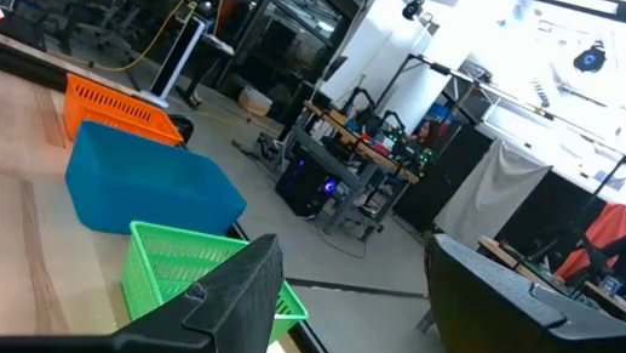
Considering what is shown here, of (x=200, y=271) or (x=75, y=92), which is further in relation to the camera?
(x=75, y=92)

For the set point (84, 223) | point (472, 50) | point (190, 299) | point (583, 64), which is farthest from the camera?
point (472, 50)

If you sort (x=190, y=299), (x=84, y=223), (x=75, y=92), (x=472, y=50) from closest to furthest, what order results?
(x=190, y=299) < (x=84, y=223) < (x=75, y=92) < (x=472, y=50)

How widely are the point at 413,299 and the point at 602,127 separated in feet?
8.782

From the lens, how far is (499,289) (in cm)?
7.2

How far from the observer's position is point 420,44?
4.117 meters

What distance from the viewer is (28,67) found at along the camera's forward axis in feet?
2.029

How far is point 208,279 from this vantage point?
7.6 cm

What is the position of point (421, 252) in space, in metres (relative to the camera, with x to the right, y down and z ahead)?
(1.386, 0.967, 4.952)

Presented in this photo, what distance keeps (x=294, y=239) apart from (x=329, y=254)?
1.160 ft

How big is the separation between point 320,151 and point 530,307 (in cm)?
351.3

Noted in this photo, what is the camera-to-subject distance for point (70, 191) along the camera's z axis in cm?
42.4

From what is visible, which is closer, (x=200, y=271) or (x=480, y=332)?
(x=480, y=332)

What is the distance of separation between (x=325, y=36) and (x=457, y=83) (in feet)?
4.841

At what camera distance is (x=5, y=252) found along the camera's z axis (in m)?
0.312

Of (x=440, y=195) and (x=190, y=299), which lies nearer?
(x=190, y=299)

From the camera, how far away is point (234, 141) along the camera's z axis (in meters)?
4.505

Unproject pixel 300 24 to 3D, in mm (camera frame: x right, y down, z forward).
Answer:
(-118, -1524, 4006)

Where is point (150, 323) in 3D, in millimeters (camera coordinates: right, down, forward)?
(-25, 23, 60)

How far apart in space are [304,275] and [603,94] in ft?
11.764

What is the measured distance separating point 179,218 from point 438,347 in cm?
281.5

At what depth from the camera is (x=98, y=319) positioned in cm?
30.7

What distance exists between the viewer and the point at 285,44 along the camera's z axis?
402.9 centimetres
